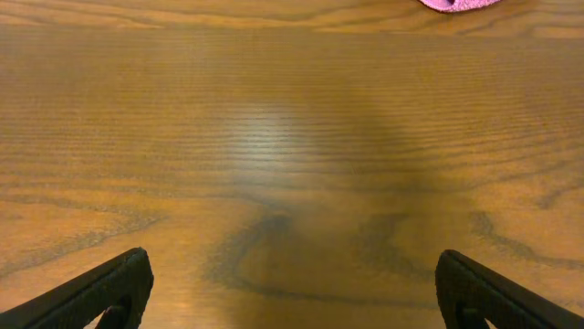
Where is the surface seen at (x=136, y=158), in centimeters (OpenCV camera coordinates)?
(-10.6, -0.3, 20.4)

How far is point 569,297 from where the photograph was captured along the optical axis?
0.582 feet

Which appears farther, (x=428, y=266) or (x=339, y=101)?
(x=339, y=101)

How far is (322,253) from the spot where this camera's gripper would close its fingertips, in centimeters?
9.1

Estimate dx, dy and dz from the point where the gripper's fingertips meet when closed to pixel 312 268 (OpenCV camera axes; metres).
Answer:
(0.014, 0.028, 0.082)

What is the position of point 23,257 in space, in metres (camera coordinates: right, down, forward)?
(-0.155, 0.055, 0.170)

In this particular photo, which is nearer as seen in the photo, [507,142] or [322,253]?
[322,253]

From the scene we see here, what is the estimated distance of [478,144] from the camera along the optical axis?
226 millimetres

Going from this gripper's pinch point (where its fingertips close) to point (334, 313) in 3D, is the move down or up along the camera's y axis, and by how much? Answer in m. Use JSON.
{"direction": "down", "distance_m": 0.050}

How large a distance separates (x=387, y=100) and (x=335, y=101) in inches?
1.72

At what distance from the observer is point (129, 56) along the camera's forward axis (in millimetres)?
248

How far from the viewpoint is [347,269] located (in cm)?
17.8

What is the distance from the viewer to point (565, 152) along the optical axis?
22.8 centimetres

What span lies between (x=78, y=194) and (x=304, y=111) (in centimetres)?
16.6

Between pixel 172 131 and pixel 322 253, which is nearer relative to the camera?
pixel 322 253

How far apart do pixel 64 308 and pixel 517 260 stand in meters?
0.231

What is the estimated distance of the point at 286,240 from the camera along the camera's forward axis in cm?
18.4

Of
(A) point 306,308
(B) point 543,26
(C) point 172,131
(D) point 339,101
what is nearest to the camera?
(A) point 306,308

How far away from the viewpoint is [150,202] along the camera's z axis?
19.0 centimetres

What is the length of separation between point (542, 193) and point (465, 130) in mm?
67

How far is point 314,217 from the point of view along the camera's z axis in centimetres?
19.2

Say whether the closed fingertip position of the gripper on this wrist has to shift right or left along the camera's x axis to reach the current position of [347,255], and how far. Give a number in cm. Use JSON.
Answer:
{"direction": "right", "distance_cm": 3.6}

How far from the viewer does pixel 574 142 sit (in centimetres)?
23.3

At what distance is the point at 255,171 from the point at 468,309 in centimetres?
15.1

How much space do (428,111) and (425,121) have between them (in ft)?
0.037

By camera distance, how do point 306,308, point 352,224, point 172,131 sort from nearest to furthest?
point 306,308, point 352,224, point 172,131

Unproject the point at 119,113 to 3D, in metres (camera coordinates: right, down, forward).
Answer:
(-0.128, -0.037, 0.221)
